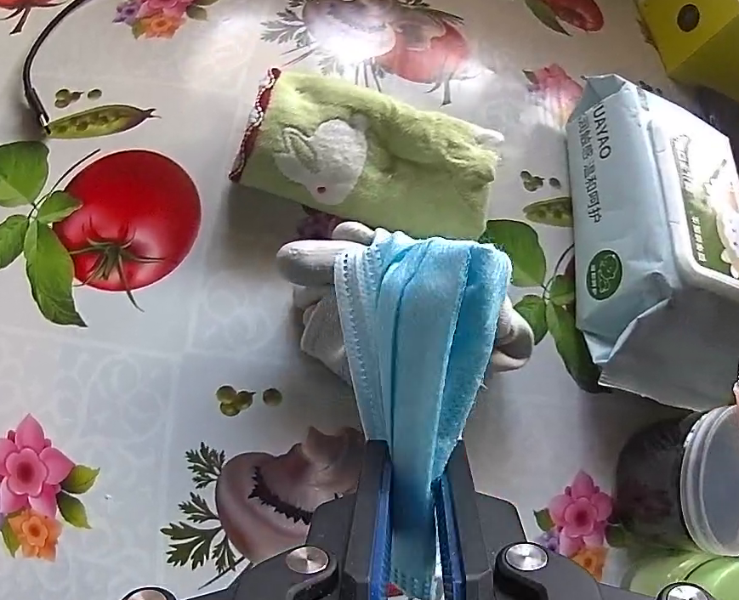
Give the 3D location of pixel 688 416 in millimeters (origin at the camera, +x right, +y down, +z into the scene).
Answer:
(157, 57, 219)

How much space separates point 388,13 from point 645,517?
31.4cm

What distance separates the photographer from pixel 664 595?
0.062 meters

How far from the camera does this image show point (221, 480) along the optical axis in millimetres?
190

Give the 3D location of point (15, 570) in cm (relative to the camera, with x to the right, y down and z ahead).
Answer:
(-14.7, 10.7, 15.6)

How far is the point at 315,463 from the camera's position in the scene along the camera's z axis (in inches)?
7.90

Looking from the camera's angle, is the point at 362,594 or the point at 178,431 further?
the point at 178,431

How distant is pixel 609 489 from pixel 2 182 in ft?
1.083

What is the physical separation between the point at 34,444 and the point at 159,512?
0.060 metres

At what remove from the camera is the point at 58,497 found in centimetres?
17.1

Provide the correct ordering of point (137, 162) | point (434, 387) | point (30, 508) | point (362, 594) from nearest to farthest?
point (362, 594) → point (434, 387) → point (30, 508) → point (137, 162)

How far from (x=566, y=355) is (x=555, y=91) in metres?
0.172

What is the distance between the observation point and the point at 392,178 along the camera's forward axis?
218 mm

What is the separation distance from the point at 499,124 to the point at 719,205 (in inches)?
5.04

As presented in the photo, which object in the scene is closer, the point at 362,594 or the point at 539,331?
the point at 362,594

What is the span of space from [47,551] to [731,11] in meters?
0.521

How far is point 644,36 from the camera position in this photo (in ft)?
1.189

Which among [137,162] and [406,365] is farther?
[137,162]

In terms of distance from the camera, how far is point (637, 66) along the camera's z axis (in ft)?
1.119

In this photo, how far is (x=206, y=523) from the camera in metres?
0.184

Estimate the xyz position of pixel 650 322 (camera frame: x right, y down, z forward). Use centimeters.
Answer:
(12.3, 0.9, 20.6)

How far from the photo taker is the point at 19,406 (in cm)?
17.7

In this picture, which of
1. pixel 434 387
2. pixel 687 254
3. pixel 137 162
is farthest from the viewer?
pixel 137 162
